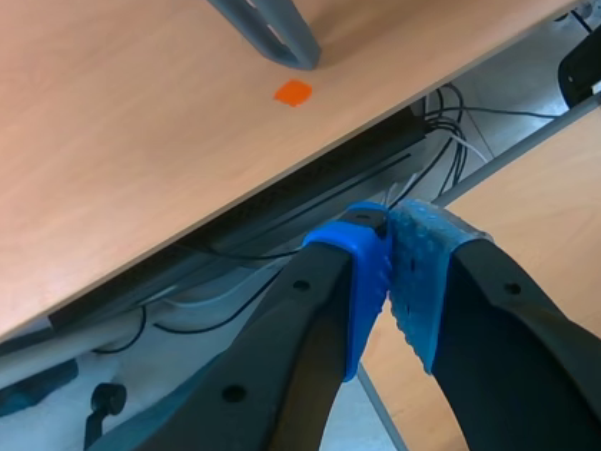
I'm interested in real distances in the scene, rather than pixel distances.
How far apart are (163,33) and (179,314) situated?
838 millimetres

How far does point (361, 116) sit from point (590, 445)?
37.4cm

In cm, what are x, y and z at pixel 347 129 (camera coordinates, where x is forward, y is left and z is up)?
(42.5, -3.6, 7.3)

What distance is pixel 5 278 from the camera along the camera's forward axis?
0.482 metres

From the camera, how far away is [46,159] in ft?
1.555

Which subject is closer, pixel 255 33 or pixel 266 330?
pixel 266 330

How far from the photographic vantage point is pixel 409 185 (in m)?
1.018

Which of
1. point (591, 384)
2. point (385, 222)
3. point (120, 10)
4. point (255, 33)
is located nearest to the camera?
point (591, 384)

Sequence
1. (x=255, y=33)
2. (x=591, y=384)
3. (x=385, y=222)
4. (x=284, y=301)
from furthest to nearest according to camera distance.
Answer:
1. (x=255, y=33)
2. (x=385, y=222)
3. (x=284, y=301)
4. (x=591, y=384)

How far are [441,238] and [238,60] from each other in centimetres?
36.3

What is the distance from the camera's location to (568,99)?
1.673 feet

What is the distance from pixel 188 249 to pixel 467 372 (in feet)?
1.843

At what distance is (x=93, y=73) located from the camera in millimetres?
465

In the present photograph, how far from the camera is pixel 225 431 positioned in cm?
6.5

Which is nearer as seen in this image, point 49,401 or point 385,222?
point 385,222

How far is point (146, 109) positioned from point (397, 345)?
10.57 inches

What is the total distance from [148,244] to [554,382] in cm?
41.8

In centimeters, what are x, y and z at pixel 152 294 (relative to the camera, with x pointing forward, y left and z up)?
(68.5, 17.5, -8.1)

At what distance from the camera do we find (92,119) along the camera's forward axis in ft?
1.528

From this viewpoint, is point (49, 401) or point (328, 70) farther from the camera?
point (49, 401)

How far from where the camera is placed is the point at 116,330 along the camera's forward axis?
3.255ft

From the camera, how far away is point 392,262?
131 millimetres

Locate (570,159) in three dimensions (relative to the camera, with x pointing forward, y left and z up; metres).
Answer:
(0.378, -0.188, 0.046)
